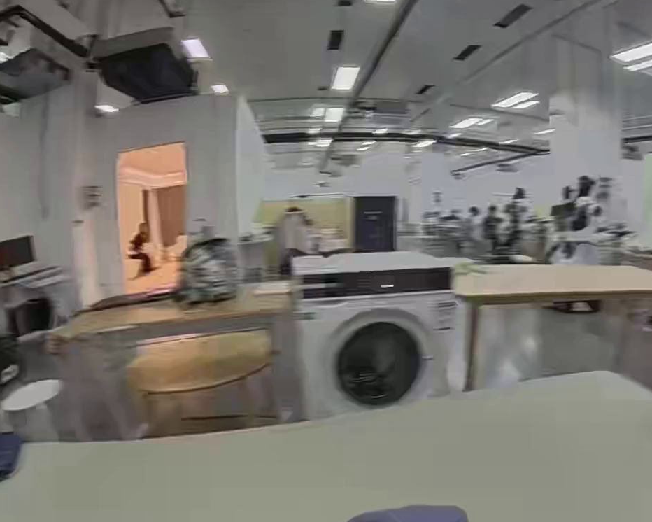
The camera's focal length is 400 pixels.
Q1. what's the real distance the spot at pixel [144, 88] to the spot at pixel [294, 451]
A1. 6.00 m.

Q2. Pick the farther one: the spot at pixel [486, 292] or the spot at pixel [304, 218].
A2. The spot at pixel [304, 218].

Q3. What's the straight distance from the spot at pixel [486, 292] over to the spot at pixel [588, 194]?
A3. 3.37 m.

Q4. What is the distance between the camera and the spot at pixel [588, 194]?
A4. 3.79 m.

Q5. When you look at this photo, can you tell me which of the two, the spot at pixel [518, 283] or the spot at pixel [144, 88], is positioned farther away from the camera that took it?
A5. The spot at pixel [144, 88].

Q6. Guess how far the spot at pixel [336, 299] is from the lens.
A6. 1.41 m.

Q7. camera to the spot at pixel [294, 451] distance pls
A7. 0.78 m.

